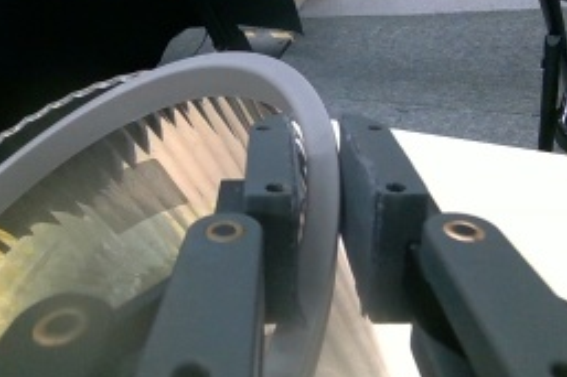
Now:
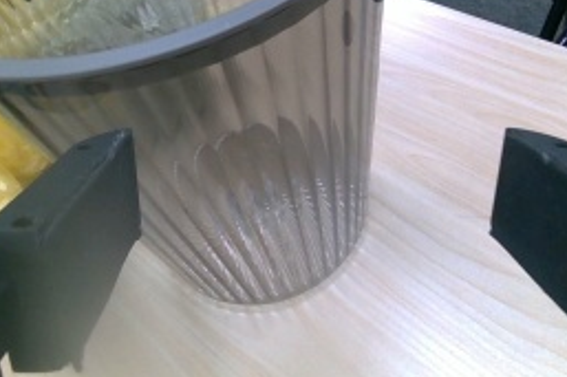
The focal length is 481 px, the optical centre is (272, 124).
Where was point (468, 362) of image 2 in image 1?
out of view
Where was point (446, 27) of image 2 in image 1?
[443, 160]
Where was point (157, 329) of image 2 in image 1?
out of view
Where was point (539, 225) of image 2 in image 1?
on the gripper
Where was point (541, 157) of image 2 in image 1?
on the gripper
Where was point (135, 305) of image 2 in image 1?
out of view
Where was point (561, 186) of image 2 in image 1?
on the gripper
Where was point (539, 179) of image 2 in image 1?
on the gripper
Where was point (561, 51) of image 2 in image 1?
out of view
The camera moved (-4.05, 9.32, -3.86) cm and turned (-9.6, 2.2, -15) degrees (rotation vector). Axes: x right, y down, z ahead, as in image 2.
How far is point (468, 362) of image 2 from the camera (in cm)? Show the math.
Same point in image 1: out of view, so can't triangulate
Depth ~ 29.3 cm
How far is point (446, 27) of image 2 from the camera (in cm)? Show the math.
Same point in image 1: (443, 160)
Lens distortion: small
With the camera's turn undone = (443, 160) rotated by (9.6, -2.2, 15) degrees = (417, 120)
Disparity in y = 120 - 27 = 93 px
Pixels from centre = 120 - 124 = -4 px
Depth = (focal length * move down - pixels from centre * move ahead) / disparity = (481 * 9.32 - (-4) * (-3.86)) / 93 = (4482.92 - 15.44) / 93 = 4467.48 / 93 = 48.0 cm
